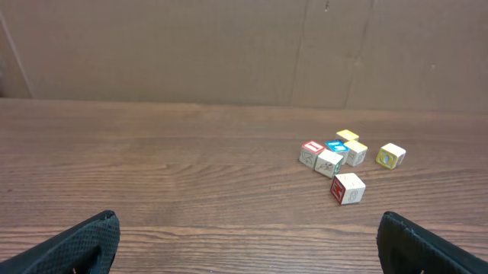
Prompt: Find the true width of the block seen at 348,187. Give it in centimeters.
Response: Close to 4.6 centimeters.

